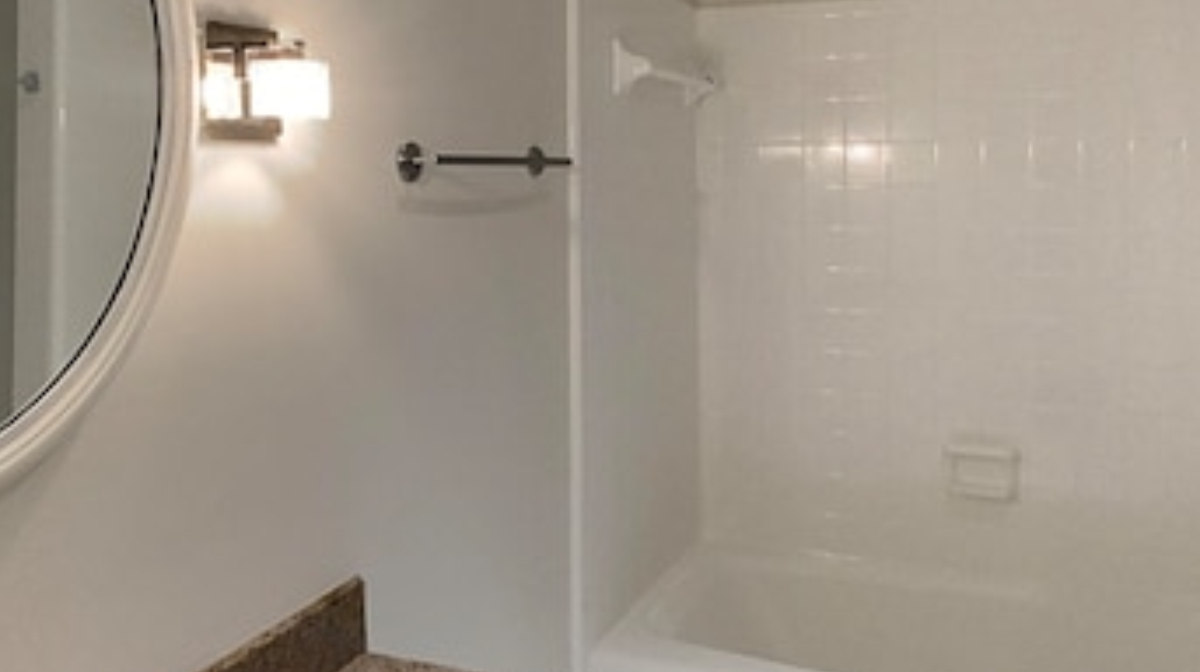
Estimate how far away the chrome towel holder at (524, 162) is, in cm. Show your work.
Edge pixels: (394, 166), (572, 157)
Real size ≈ 29.8 cm
Size in the image = √((572 - 394)² + (166 - 157)²) = 178 px
Focal length ≈ 1100 px
Depth = focal length × real size / size in the image = 1100 × 29.8 / 178 = 184.2 cm
